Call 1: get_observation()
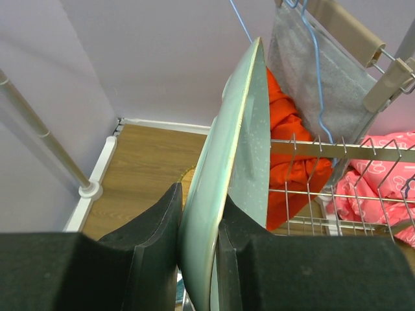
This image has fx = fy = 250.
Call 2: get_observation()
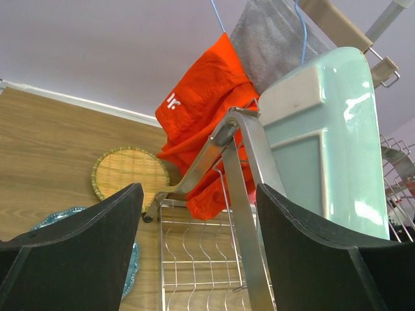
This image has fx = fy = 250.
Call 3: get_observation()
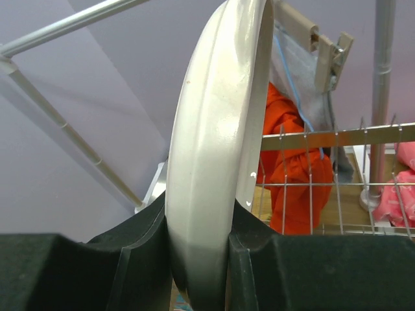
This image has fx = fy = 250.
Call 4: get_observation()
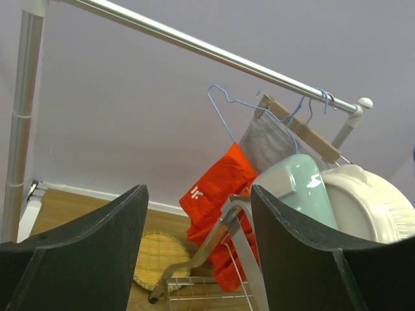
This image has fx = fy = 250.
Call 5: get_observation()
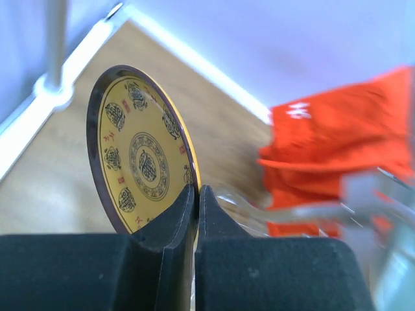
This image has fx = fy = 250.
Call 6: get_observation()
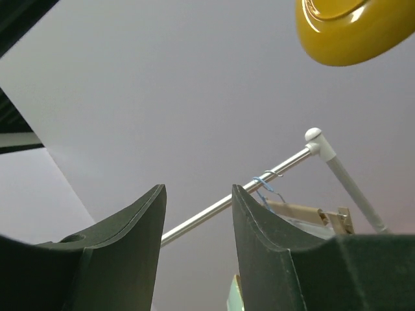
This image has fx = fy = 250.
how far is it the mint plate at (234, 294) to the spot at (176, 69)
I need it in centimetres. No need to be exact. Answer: 56 cm
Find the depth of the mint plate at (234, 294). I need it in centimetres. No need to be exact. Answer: 32 cm
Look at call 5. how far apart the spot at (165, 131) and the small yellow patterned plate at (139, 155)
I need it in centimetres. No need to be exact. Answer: 4 cm
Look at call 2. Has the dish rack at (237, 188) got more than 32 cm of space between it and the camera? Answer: no
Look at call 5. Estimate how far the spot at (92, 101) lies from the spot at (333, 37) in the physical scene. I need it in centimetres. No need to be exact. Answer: 48 cm
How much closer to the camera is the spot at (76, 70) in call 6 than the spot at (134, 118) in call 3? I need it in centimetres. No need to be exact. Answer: 13 cm
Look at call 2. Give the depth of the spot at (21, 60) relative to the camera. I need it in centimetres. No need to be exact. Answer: 60 cm
